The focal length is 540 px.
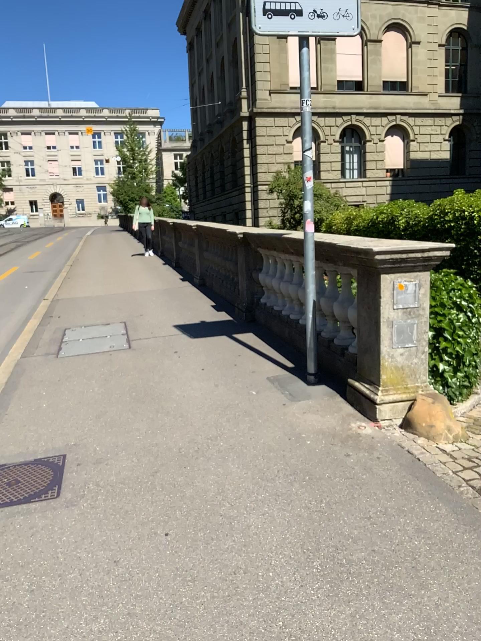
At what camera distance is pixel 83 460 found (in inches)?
119

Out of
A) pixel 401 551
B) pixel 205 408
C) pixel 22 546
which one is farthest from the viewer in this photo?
pixel 205 408

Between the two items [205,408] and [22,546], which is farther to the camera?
[205,408]

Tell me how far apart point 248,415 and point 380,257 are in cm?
131

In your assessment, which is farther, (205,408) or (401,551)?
(205,408)

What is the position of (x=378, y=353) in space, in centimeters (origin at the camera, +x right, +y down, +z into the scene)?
(83, 21, 329)

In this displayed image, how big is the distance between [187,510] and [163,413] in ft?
3.95

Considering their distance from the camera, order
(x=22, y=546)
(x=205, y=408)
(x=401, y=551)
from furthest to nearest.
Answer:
(x=205, y=408), (x=22, y=546), (x=401, y=551)

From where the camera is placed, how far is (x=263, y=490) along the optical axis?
8.55ft

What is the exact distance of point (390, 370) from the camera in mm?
3291

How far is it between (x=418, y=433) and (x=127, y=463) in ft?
5.49

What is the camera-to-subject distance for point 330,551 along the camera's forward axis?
214 centimetres

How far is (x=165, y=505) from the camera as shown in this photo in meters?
2.53

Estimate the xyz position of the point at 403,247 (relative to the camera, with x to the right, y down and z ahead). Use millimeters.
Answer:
(966, -422, 3215)

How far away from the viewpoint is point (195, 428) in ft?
11.1

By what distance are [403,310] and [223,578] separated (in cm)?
194

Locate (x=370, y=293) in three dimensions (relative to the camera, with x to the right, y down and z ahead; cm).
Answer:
(85, -17, 354)

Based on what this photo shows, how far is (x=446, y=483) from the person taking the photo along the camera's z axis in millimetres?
2576

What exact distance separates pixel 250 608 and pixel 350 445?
1.32 meters

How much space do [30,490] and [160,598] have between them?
1120mm

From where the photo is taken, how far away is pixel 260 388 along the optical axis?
4039 millimetres

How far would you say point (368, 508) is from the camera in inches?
95.0
